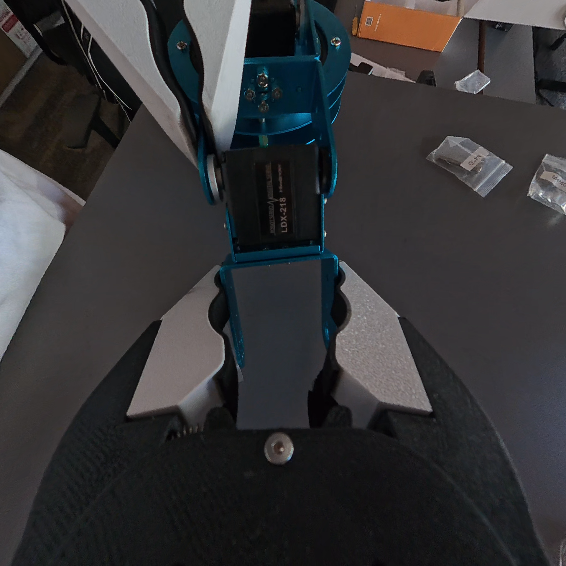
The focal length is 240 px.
* **the table at (468, 162) observed depth:** 21.7 centimeters
* **the orange box at (404, 27) observed depth:** 74.3 centimeters
* **the servo at (275, 196) observed depth:** 10.3 centimeters
* **the spot at (366, 48) observed depth:** 77.9 centimeters
* **the blue U-bracket at (233, 306) observed depth:** 12.5 centimeters
* **the spot at (390, 313) observed depth:** 9.3 centimeters
